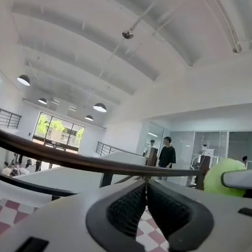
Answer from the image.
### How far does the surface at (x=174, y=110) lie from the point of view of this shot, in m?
2.346 meters

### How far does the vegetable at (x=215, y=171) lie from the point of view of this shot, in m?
0.125 meters

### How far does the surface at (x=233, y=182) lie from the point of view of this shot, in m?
0.082 meters

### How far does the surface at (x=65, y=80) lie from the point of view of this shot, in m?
4.545 meters

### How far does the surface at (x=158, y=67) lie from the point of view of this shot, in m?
3.028 meters

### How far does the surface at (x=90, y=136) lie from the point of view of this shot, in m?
6.399 meters

